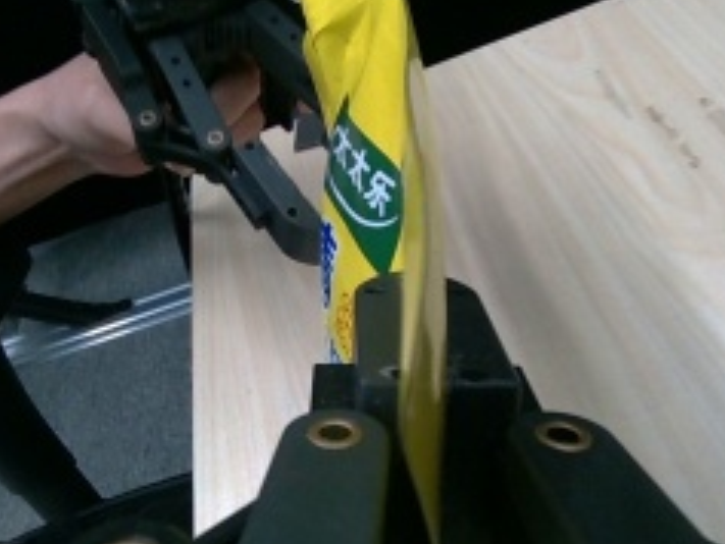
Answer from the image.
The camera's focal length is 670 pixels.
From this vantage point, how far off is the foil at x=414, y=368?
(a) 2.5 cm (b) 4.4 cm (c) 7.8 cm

c

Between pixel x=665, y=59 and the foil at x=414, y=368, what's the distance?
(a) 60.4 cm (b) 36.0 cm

b

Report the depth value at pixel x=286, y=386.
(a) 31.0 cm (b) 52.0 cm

a

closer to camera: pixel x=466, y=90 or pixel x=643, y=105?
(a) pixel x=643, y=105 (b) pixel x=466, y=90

a

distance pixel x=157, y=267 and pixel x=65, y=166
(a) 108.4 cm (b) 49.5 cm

a

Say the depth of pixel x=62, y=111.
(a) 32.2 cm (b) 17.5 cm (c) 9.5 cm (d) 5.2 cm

a

